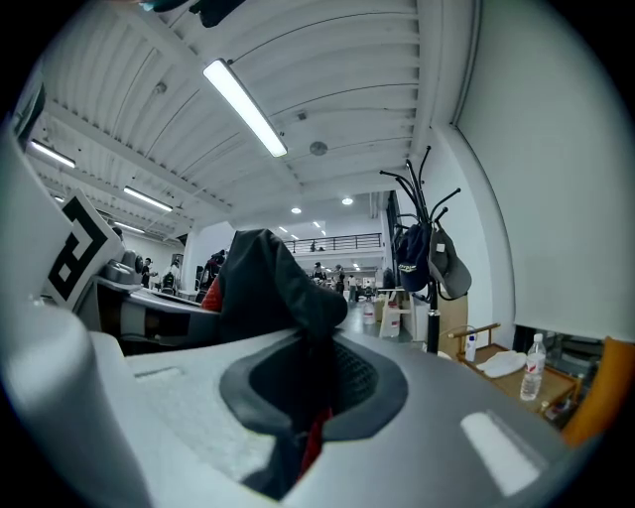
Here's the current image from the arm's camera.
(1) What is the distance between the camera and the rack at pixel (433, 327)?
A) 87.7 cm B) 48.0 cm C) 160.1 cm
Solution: B) 48.0 cm
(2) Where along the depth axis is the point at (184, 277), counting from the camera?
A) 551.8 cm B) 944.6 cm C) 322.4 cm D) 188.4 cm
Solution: C) 322.4 cm
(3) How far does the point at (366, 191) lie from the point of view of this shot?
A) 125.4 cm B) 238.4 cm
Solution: B) 238.4 cm
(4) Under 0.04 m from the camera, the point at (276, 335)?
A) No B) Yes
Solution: A) No
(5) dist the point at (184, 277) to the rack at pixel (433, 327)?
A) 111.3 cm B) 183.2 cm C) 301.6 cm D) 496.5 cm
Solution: D) 496.5 cm
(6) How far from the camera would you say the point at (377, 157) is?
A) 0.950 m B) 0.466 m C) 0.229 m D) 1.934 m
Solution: D) 1.934 m
